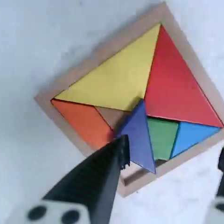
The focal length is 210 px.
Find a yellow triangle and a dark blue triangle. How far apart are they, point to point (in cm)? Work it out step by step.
Yellow triangle: pixel (117, 76), depth: about 15.5 cm
Dark blue triangle: pixel (140, 139), depth: about 16.1 cm
Gap in the image plane: about 5.0 cm
Depth gap = 16.1 - 15.5 = 0.6 cm
Distance = sqrt(gap in the image plane^2 + depth gap^2) = sqrt(5.0^2 + 0.6^2) = 5.0 cm
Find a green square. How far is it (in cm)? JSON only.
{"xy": [163, 137], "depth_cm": 17.0}
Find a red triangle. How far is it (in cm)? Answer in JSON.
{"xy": [175, 88], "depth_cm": 15.8}
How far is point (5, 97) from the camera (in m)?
0.17
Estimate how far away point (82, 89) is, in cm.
15.8
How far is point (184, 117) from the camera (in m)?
0.17
